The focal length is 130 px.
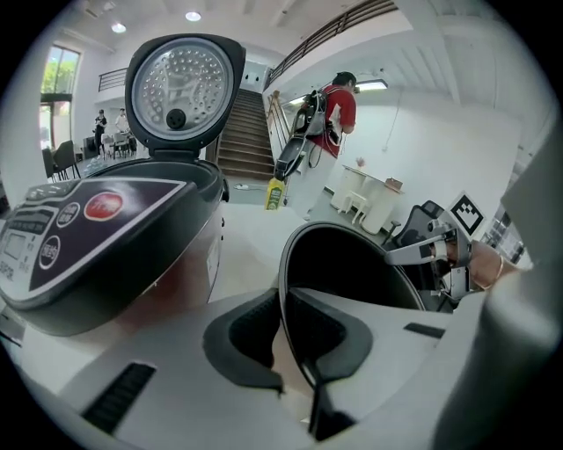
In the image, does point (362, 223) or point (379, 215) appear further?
point (362, 223)

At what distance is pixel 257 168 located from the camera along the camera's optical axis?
253.5cm

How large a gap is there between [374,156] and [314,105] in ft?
5.883

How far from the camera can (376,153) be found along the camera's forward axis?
190.3 cm

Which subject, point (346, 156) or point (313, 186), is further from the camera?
point (346, 156)

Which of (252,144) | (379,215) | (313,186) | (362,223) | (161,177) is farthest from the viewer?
(252,144)

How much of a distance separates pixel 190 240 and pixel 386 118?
310.7cm

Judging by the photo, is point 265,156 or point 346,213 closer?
point 346,213

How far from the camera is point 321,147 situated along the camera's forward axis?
1.037 meters

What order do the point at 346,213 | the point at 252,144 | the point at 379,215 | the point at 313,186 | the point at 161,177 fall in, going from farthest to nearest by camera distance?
the point at 252,144 → the point at 346,213 → the point at 379,215 → the point at 313,186 → the point at 161,177

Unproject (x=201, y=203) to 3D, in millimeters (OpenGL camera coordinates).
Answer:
(-64, 16, -95)

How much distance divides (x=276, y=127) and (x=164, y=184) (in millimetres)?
3661

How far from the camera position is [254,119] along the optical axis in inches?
122.29

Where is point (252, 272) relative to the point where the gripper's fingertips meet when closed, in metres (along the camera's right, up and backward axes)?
(-0.071, -0.055, -0.170)

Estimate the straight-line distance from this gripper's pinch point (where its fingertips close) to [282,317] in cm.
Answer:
2.8

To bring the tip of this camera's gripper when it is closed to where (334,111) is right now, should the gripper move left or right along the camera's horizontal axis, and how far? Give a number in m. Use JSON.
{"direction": "right", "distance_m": 0.421}

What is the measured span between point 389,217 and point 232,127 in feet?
12.270

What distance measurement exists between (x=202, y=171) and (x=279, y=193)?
245mm

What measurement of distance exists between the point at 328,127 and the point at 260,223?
1.042 meters

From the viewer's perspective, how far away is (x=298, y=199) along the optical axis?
146.8 cm

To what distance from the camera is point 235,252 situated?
31.5 cm

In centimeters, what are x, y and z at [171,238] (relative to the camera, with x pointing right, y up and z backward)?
(-6.6, -0.9, -6.7)

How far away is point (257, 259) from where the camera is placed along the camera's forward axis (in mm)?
316

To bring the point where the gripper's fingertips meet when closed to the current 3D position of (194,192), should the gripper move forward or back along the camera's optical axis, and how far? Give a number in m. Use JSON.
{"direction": "back", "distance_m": 0.029}

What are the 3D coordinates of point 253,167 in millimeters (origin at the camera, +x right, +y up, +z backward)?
(-553, 1135, -2507)

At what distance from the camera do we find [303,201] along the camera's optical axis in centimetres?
145.2

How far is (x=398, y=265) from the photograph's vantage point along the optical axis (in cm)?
16.0
